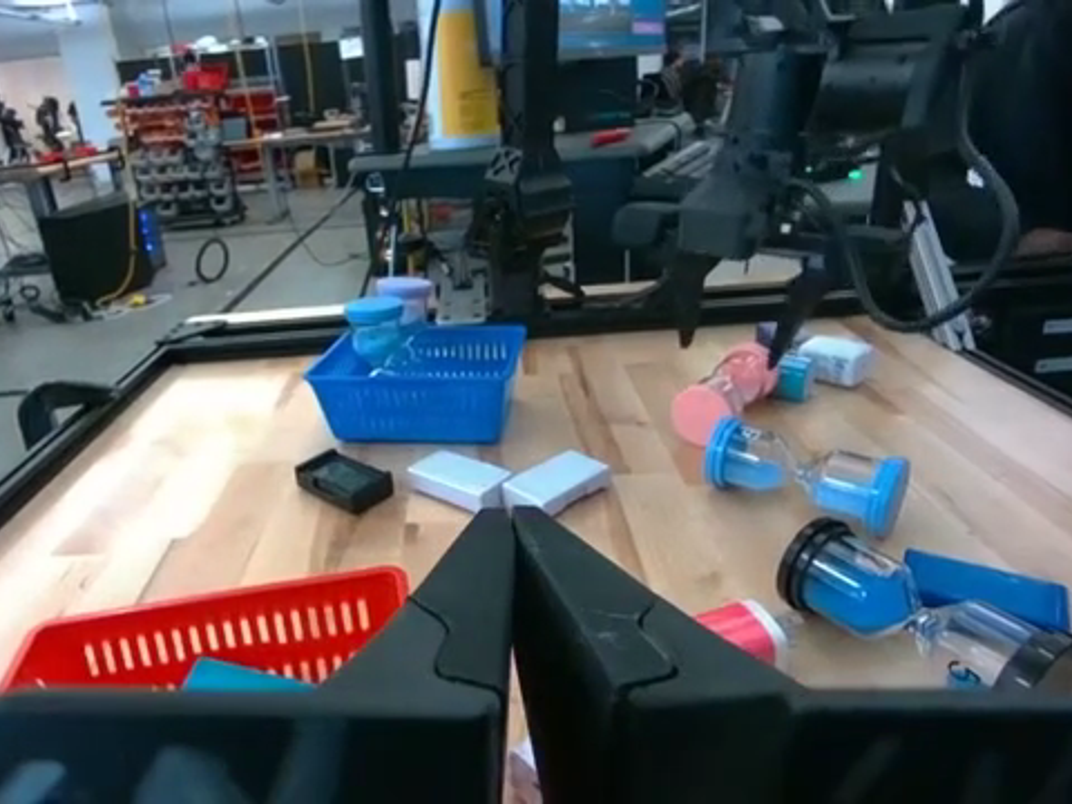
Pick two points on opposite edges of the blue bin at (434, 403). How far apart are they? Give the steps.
Actual size ≈ 14.4 cm
Edge pixels: (311, 385), (510, 385)
Size in pixels = 510 - 311 = 199 px
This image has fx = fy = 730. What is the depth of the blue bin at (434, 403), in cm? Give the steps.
Depth = focal length * actual size / size in pixels = 730 * 14.4 / 199 = 52.8 cm
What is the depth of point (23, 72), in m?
4.680
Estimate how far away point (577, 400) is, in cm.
57.9
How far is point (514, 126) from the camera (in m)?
0.641
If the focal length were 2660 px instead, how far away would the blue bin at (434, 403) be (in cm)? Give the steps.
Depth = focal length * actual size / size in pixels = 2660 * 14.4 / 199 = 192.5 cm
